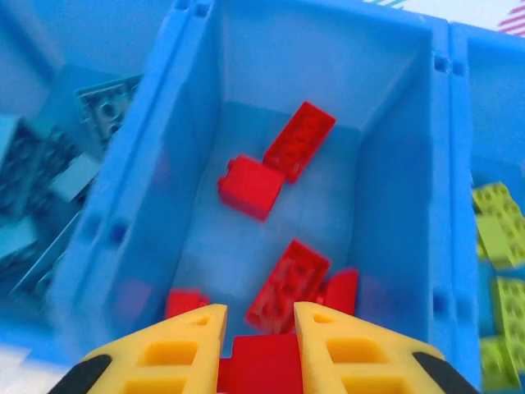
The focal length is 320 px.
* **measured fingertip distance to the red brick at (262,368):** 2.1 centimeters
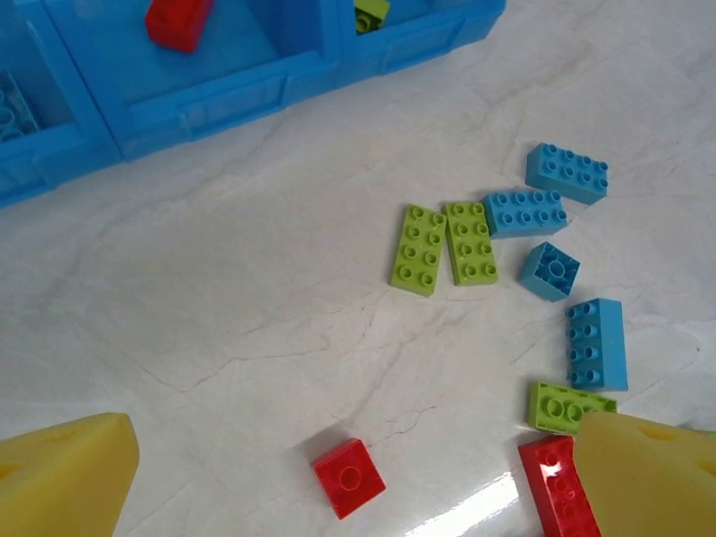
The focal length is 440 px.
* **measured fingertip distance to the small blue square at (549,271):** 27.3 centimeters
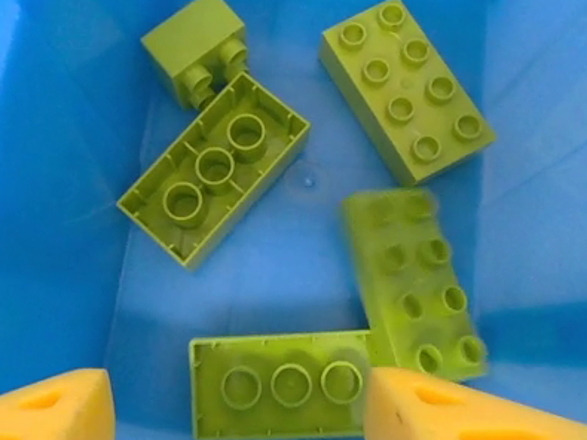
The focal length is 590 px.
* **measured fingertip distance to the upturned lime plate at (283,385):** 9.7 centimeters
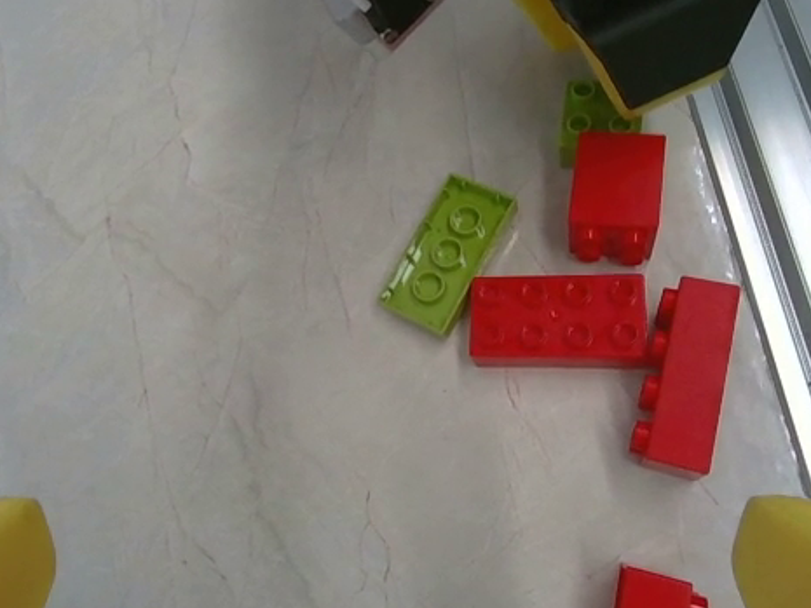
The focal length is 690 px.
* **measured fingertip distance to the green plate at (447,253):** 19.7 centimeters
